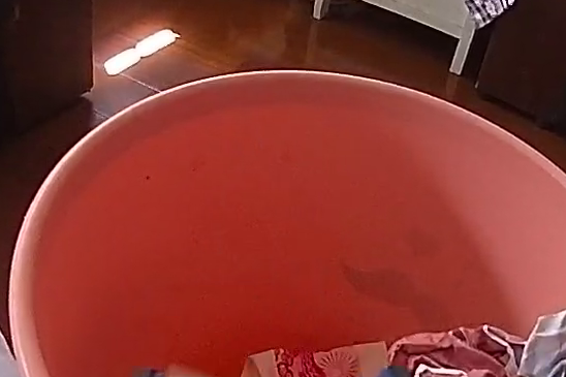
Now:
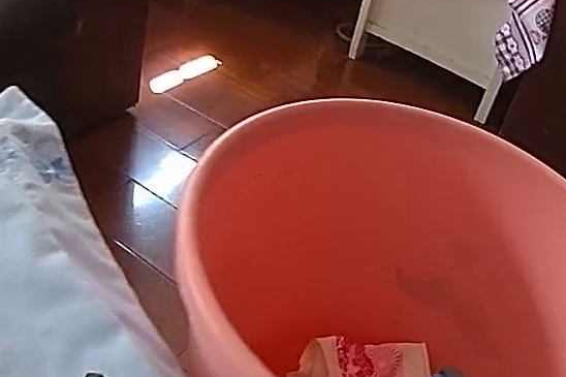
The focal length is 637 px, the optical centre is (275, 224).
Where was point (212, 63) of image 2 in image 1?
[169, 37]
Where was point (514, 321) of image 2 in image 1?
[483, 319]
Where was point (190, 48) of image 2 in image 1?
[147, 23]
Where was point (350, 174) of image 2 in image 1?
[265, 161]
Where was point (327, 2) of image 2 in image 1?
out of view
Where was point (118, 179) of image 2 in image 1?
hidden
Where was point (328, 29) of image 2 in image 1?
out of view
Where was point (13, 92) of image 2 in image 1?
out of view
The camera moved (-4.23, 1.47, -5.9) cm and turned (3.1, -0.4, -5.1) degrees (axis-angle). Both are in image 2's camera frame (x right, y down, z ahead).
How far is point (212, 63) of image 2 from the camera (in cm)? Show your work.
Match in image 1: (169, 37)
Lens distortion: too large to triangulate
Depth ≈ 140.5 cm
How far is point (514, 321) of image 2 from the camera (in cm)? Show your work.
Match in image 1: (483, 319)
Lens distortion: too large to triangulate
Depth ≈ 35.7 cm
